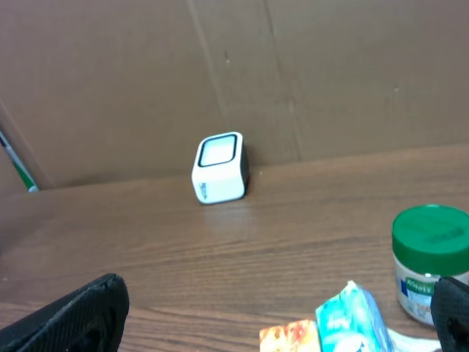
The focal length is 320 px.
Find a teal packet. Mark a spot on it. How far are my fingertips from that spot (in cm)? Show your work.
Where the fingertips would meet: at (280, 291), depth ≈ 9.5 cm
Teal packet: at (350, 323), depth ≈ 24.1 cm
Forward = object depth − fingertip depth = 24.1 − 9.5 = 14.6 cm
Right of the fingertips ≈ 5.3 cm
Down from the fingertips ≈ 7.8 cm
Total distance = √(forward² + right² + down²) = √(14.6² + 5.3² + 7.8²) = 17.4 cm
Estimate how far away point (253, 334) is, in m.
0.30
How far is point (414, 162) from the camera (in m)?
0.52
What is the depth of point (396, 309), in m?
0.29
